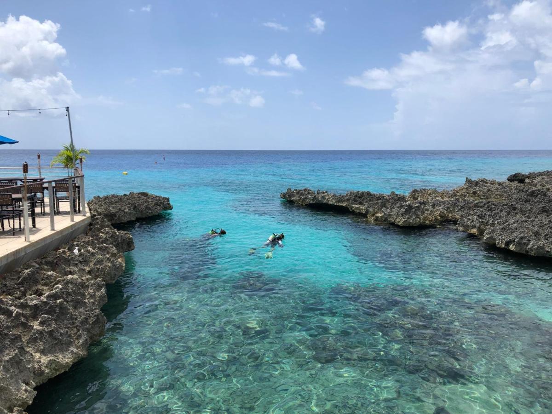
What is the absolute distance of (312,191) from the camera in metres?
28.5

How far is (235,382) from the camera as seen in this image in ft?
22.4

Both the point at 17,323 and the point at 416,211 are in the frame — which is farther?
the point at 416,211

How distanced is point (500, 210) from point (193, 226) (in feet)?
56.8

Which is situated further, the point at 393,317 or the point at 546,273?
the point at 546,273

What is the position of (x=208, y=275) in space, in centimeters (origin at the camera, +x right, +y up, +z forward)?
(-245, -247, 1252)

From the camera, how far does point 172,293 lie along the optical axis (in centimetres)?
1087

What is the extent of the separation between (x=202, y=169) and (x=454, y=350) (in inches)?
2810

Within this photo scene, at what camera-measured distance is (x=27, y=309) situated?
712cm

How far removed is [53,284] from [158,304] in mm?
2802

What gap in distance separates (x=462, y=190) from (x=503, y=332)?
70.1ft

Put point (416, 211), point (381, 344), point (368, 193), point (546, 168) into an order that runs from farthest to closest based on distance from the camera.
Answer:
point (546, 168), point (368, 193), point (416, 211), point (381, 344)

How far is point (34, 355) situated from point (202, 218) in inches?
678

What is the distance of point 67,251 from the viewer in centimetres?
1006

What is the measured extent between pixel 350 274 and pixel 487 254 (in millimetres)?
7000

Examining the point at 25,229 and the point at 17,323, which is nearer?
the point at 17,323

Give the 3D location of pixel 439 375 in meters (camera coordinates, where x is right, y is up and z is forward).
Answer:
(3.35, -3.44, 7.07)

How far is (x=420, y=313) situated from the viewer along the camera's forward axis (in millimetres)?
9688

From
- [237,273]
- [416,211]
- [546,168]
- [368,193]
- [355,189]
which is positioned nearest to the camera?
[237,273]

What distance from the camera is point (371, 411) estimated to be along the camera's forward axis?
616cm

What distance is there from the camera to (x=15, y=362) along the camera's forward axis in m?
5.97

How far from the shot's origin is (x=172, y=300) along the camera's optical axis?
10.4 m

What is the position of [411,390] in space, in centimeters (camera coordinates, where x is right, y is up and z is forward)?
(260, -353, 664)
